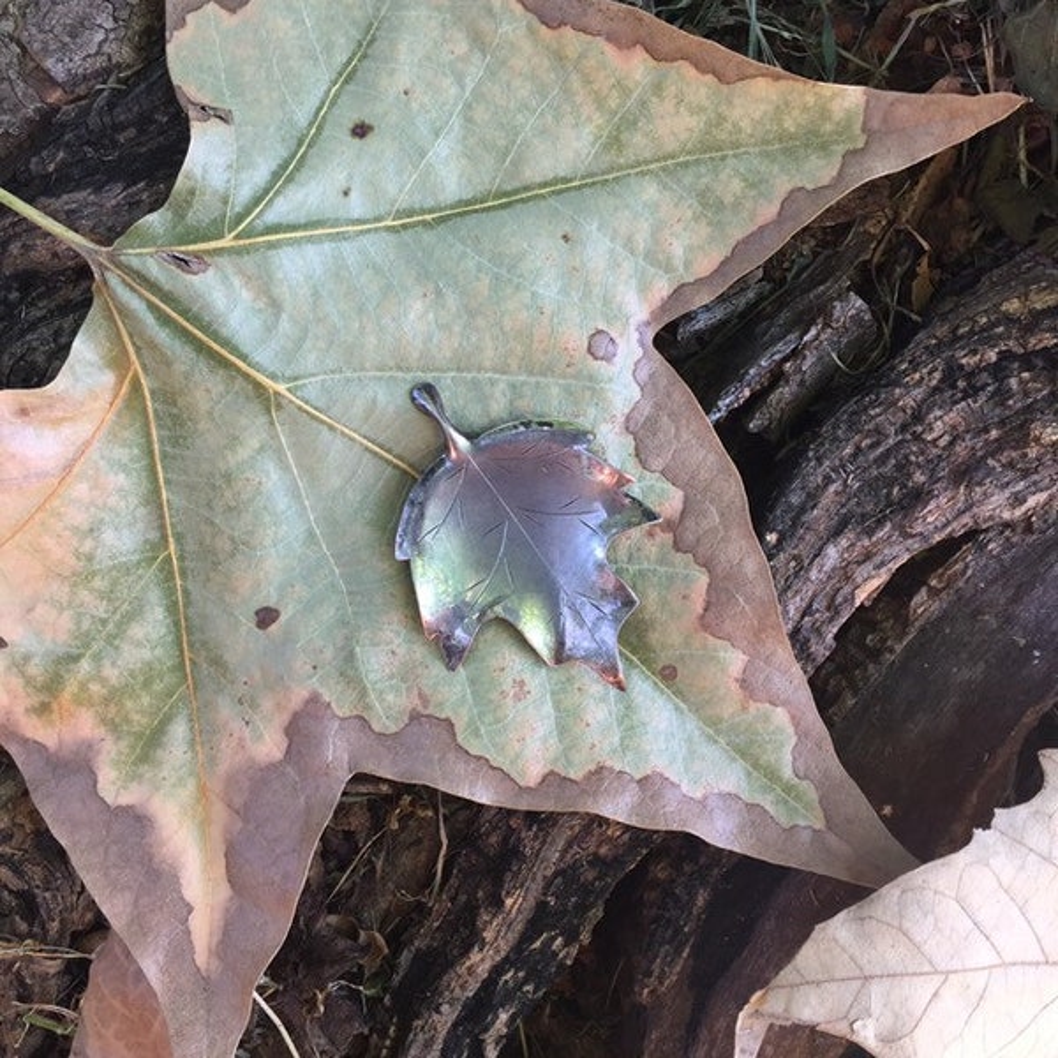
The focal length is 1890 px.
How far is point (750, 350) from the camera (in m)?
0.301
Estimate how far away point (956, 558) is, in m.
0.291
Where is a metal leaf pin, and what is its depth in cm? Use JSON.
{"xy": [521, 538], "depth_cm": 27.2}
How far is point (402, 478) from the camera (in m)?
0.271
